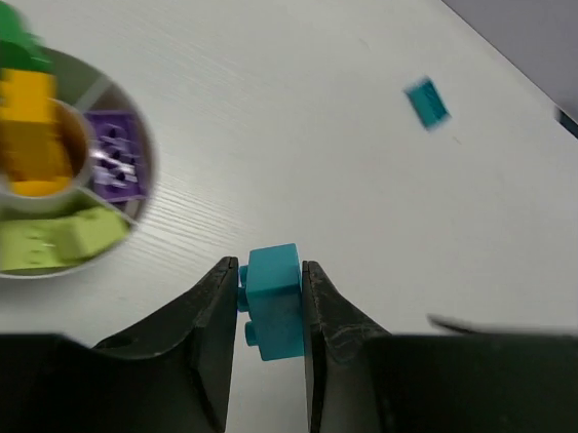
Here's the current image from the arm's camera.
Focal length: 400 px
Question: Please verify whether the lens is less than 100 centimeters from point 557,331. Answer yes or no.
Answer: Yes

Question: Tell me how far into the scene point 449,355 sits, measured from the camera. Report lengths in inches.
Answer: Point 449,355 sits about 1.3 inches away.

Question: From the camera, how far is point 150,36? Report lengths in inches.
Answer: Approximately 15.4 inches.

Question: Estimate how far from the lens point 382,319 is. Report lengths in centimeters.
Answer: 48.9 centimeters from the camera.

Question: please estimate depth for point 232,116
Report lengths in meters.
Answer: About 0.425 meters from the camera.

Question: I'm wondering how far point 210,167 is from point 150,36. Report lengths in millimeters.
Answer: They're about 140 millimeters apart.

